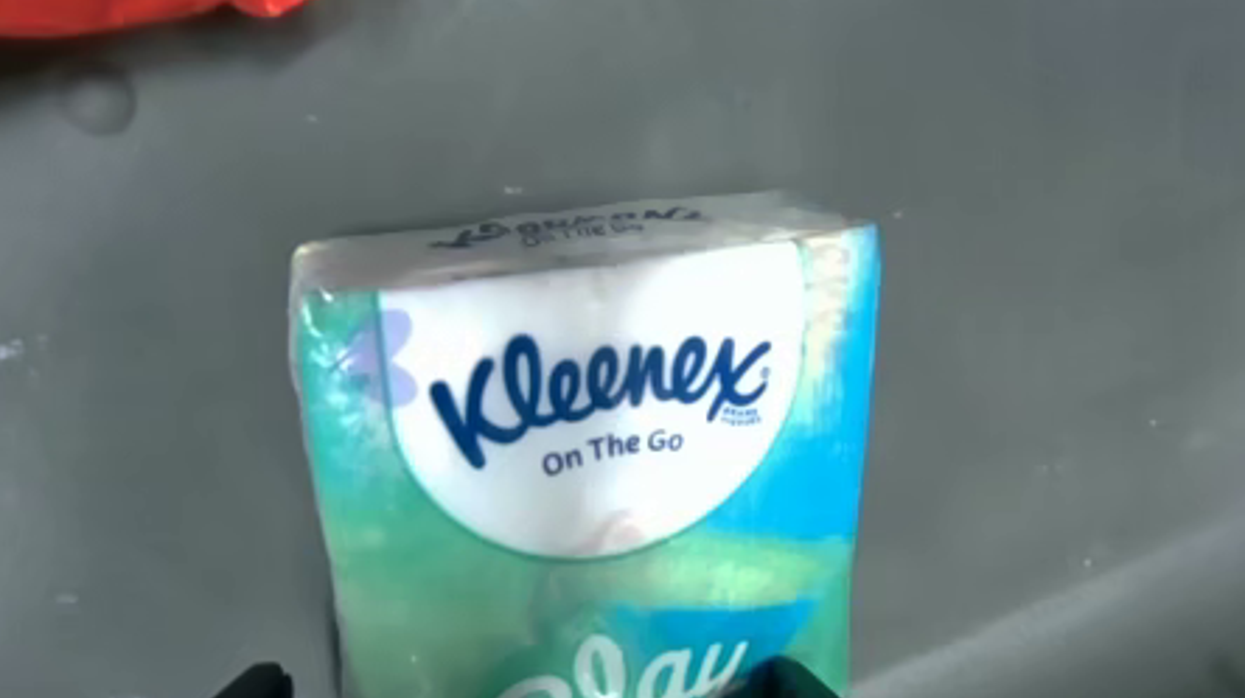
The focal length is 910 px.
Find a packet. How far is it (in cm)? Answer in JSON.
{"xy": [587, 371], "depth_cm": 7.1}
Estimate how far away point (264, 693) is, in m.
0.087
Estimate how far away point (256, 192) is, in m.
0.088
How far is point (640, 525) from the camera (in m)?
0.076
